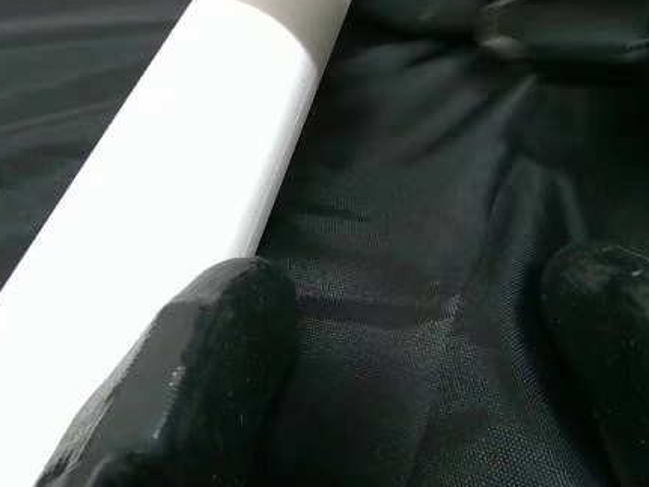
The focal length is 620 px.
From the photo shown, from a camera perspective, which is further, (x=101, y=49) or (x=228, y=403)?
(x=101, y=49)

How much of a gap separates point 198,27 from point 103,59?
0.147 ft

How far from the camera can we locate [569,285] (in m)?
0.087

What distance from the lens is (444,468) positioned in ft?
0.300

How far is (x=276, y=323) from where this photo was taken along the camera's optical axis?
0.308ft

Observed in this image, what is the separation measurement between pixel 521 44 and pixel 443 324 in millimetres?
51

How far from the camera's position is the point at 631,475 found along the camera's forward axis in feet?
0.235

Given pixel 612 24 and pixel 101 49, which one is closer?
pixel 612 24

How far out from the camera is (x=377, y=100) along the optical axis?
13.9 cm

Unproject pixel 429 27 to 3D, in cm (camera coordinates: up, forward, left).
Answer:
(5.3, 14.5, -2.6)

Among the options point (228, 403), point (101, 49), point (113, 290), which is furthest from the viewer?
point (101, 49)

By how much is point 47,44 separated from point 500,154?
0.129 meters

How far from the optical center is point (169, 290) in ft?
0.317

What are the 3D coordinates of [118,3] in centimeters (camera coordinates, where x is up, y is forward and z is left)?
(7.0, 17.9, 6.0)

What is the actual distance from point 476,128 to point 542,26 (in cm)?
3.3

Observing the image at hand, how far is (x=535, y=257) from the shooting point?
0.110 m

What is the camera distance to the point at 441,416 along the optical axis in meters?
0.096

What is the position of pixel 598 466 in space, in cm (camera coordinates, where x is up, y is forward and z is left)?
(-3.3, 8.7, -4.0)

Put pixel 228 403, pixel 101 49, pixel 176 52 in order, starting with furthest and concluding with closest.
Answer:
1. pixel 101 49
2. pixel 176 52
3. pixel 228 403

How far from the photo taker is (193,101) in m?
0.116

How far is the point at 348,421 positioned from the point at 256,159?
49 mm

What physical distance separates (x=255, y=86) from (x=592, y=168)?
0.069 m

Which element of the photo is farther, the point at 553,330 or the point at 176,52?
the point at 176,52
